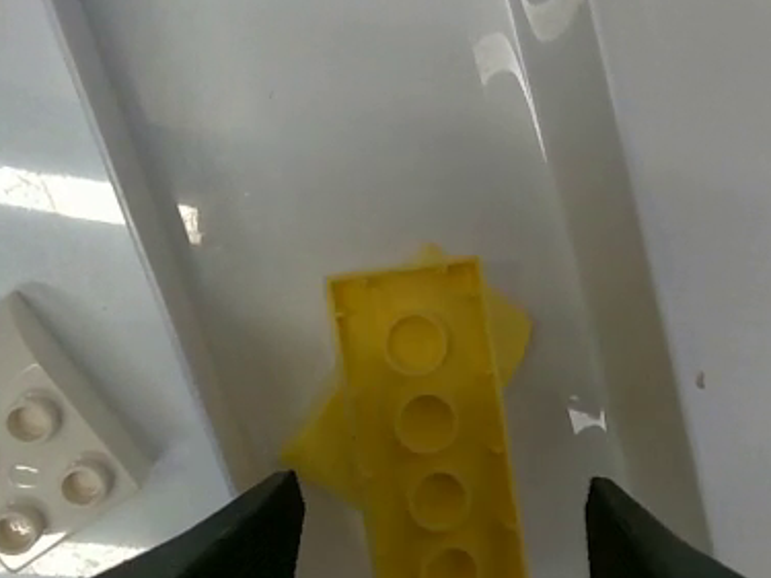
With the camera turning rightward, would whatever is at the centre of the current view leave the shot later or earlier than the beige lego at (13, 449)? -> later
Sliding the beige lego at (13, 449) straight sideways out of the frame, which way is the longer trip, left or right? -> right
